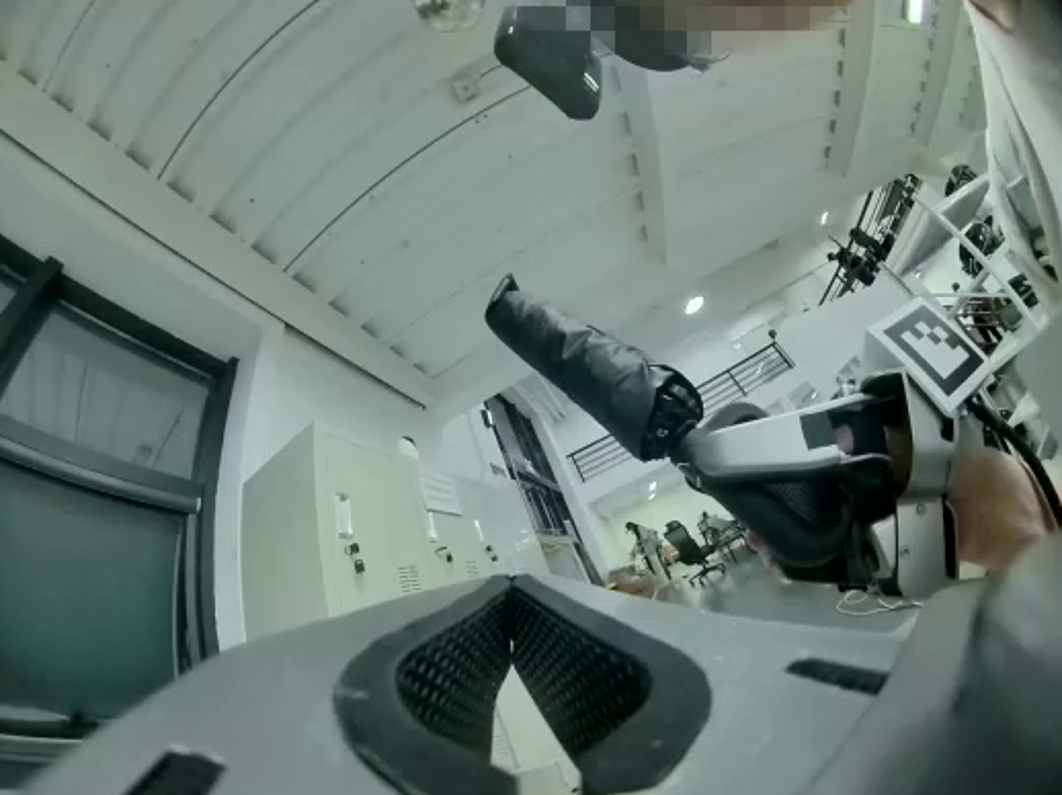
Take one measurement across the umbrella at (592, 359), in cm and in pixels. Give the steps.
Actual size: about 5.6 cm
Edges: (564, 392), (613, 336)
Apparent size = sqrt((613 - 564)^2 + (392 - 336)^2) = 74 px
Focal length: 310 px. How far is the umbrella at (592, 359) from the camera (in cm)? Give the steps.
Distance from the camera = focal length * actual size / apparent size = 310 * 5.6 / 74 = 23.5 cm
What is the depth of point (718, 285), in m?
5.271
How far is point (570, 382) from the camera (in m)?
0.231
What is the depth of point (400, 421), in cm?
188.7
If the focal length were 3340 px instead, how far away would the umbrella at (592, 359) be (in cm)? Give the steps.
Distance from the camera = focal length * actual size / apparent size = 3340 * 5.6 / 74 = 252.8 cm
